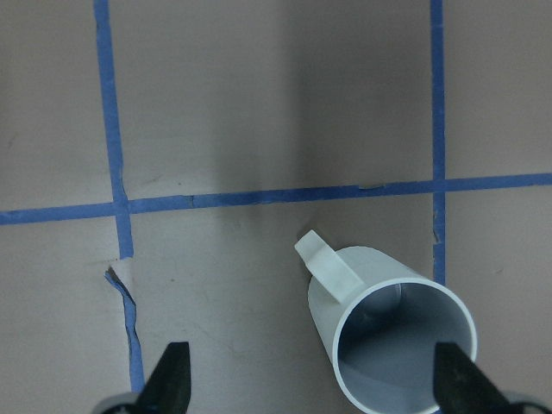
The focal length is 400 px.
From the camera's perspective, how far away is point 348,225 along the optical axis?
30.8 cm

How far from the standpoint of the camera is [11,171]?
0.910ft

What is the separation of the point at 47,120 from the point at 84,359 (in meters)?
0.176

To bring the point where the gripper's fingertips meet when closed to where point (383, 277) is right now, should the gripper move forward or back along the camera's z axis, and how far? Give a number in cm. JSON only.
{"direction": "forward", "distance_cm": 7.1}

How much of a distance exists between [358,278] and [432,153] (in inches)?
5.29

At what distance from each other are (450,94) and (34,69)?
0.981 ft

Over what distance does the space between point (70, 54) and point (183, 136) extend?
93 millimetres

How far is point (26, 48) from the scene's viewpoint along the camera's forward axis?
270mm

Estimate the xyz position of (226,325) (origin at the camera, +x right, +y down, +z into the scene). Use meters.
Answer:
(-0.040, 0.090, 0.307)

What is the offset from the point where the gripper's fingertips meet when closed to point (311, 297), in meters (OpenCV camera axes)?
(0.012, 0.008, 0.134)

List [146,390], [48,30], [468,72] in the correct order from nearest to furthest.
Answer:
[146,390] < [48,30] < [468,72]

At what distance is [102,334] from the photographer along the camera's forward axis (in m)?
0.298

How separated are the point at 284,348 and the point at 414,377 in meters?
0.100

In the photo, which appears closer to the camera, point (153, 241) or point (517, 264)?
point (153, 241)

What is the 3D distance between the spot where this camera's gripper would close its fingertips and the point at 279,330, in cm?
15.7

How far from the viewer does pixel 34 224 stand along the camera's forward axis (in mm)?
283

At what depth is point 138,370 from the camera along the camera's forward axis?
30.4 cm

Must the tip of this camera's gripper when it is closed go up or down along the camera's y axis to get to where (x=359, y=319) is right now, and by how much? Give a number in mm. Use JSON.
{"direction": "down", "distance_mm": 30}

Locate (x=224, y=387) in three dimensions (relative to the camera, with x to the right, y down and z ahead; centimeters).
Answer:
(-4.2, 14.0, 31.3)

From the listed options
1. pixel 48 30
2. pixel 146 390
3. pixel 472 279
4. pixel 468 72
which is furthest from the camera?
pixel 472 279

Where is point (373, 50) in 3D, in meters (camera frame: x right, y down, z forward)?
(0.070, -0.117, 0.295)

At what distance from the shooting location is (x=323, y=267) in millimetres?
234

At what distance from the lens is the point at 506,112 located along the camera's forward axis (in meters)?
0.311

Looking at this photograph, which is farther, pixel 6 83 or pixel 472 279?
pixel 472 279

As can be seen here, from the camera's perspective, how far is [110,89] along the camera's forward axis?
27.8 cm

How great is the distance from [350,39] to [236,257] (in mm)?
182
